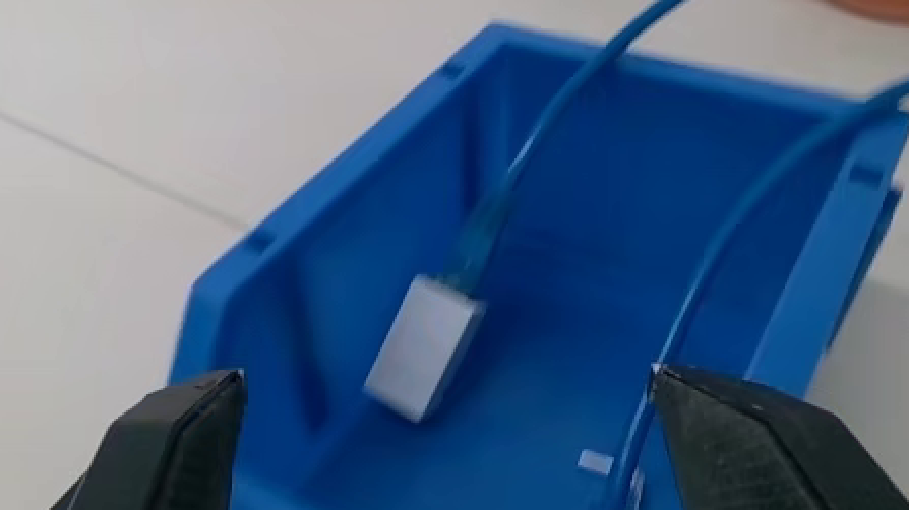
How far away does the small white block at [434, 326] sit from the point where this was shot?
226 millimeters.

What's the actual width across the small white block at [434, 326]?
21 millimeters.

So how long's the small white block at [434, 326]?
38 millimeters.

